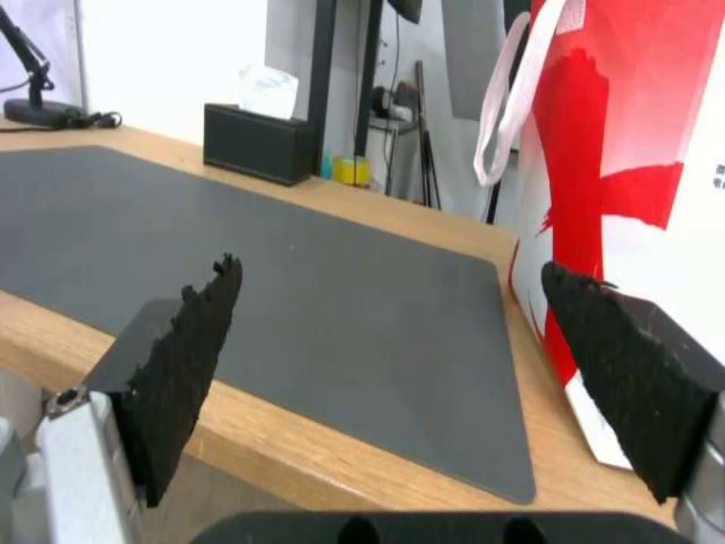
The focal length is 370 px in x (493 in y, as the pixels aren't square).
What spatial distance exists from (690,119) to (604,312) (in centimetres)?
19.3

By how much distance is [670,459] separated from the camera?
0.263 feet

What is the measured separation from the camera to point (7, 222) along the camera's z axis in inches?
16.09

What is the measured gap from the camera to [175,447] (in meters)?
0.087

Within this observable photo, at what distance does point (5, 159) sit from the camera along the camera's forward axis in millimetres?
569

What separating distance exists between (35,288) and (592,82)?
0.481 metres

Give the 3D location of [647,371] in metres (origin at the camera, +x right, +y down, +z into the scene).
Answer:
(0.068, 0.018, 0.086)

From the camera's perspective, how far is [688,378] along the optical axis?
0.250ft

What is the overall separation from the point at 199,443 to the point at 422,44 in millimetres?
2867

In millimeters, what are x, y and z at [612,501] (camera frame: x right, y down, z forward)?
(172, 119, 249)

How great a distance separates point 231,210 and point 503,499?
0.489m

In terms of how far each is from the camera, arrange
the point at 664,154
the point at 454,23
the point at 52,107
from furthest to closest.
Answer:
the point at 454,23
the point at 52,107
the point at 664,154

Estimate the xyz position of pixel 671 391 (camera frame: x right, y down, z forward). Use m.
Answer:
(0.068, 0.020, 0.080)

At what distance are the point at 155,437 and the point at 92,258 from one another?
0.395 metres

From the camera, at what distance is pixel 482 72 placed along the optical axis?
5.611 ft

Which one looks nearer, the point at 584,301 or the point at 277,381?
the point at 584,301

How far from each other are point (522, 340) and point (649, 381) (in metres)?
0.339

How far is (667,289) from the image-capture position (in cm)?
23.9

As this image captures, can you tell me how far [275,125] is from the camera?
0.737 meters

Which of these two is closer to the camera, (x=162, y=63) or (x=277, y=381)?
(x=277, y=381)

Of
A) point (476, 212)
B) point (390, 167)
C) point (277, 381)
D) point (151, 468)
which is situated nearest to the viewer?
point (151, 468)

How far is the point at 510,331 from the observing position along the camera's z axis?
0.416 m
